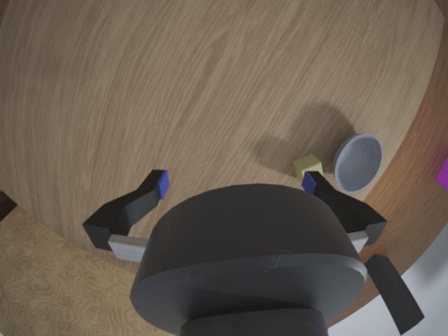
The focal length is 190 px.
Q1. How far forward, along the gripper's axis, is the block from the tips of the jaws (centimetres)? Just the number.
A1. 7.2

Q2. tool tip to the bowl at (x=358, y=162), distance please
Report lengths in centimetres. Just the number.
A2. 21.1

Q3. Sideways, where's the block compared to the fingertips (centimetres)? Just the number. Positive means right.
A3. 8.8

